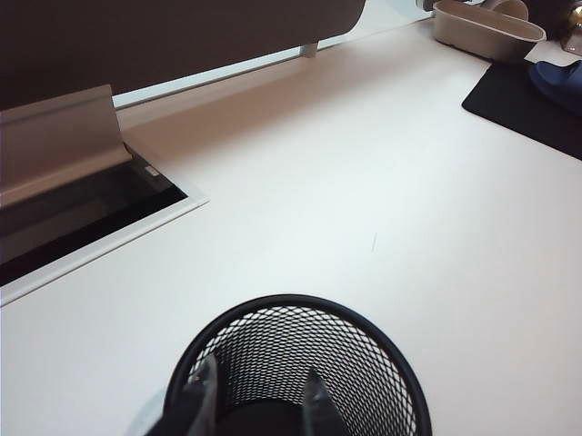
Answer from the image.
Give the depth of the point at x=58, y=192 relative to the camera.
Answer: Depth: 32.3 centimeters.
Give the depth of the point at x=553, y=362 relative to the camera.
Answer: Depth: 28.9 centimeters.
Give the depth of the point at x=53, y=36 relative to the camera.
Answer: Depth: 31.3 centimeters.
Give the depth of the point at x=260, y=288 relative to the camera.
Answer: Depth: 29.0 centimeters.
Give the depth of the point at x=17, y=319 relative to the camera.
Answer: Depth: 24.4 centimeters.
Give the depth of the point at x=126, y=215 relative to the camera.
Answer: Depth: 31.7 centimeters.
